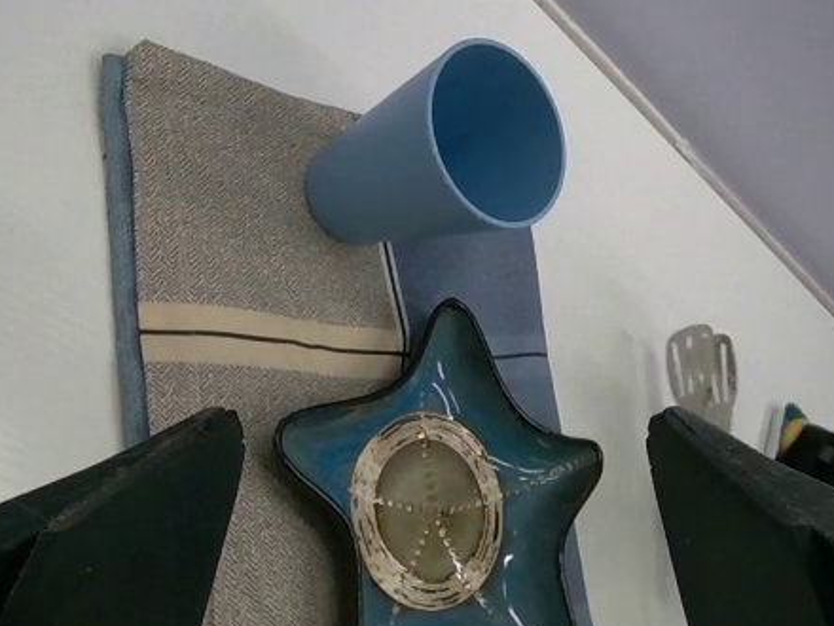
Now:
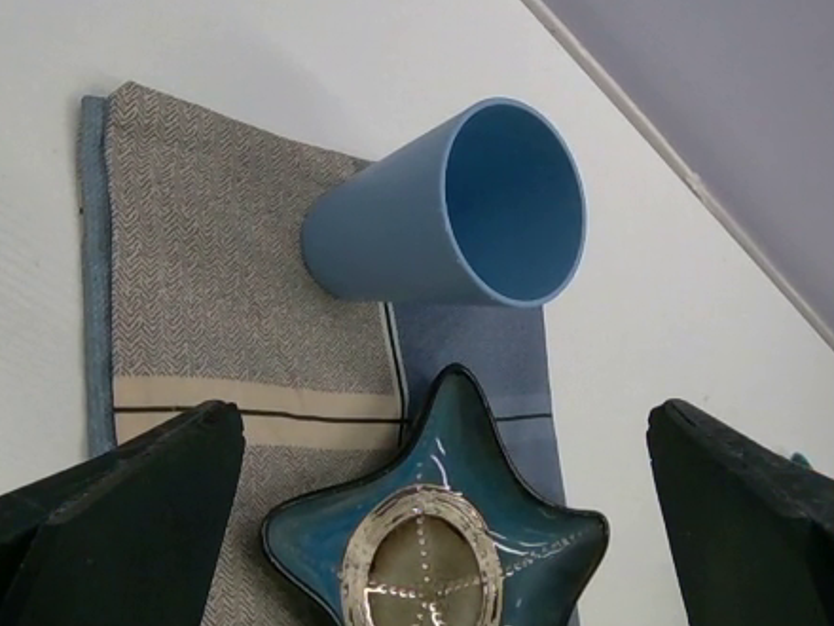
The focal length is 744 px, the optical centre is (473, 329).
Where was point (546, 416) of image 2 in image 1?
[541, 355]
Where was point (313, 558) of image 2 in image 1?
[325, 470]
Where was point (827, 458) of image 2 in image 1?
[823, 410]
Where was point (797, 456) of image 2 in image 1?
[789, 406]
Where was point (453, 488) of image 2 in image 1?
[455, 418]
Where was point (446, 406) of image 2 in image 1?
[444, 339]
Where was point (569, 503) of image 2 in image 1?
[564, 432]
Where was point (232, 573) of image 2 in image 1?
[250, 480]
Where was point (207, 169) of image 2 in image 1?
[217, 121]
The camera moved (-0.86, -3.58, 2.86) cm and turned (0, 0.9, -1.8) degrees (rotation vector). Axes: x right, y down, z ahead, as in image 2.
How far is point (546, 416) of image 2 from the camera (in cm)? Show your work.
Match in image 1: (541, 355)
Lens distortion: small
With the camera's turn undone = (541, 355) rotated by (0, -0.9, 1.8) degrees = (528, 357)
Shift in y = 357 − 416 = -59 px
Pixels from centre = 357 − 329 = 28 px
Depth = (focal length × move down − pixels from centre × move ahead) / shift = (744 × (-3.58) − 28 × 2.86) / (-59) = (-2663.52 − 80.08) / (-59) = -2743.6 / (-59) = 46.5 cm
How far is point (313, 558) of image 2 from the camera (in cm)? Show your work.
Match in image 1: (325, 470)
Lens distortion: small
With the camera's turn undone = (325, 470) rotated by (0, -0.9, 1.8) degrees = (308, 466)
Shift in y = 466 − 558 = -92 px
Pixels from centre = 466 − 329 = 137 px
Depth = (focal length × move down − pixels from centre × move ahead) / shift = (744 × (-3.58) − 137 × 2.86) / (-92) = (-2663.52 − 391.82) / (-92) = -3055.34 / (-92) = 33.2 cm
